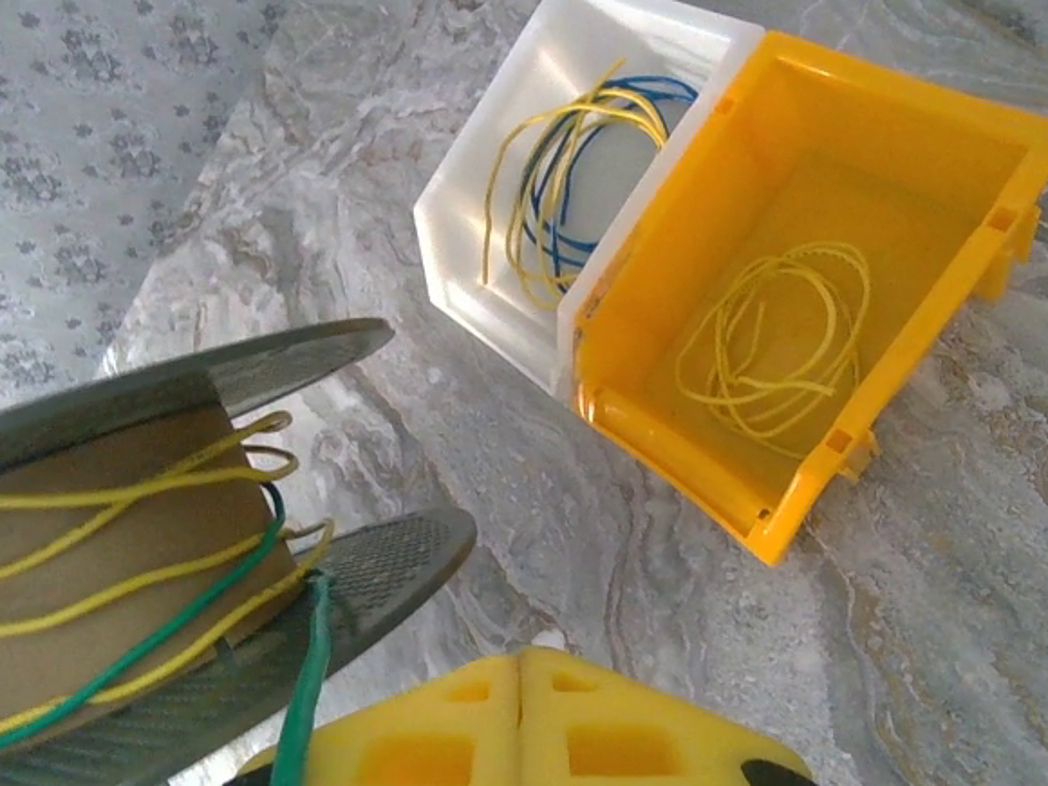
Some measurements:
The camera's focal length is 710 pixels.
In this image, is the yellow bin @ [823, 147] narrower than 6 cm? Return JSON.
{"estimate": false}
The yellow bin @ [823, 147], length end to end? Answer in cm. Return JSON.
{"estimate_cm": 17.8}
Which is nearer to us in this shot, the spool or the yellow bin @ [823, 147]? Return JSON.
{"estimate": "spool"}
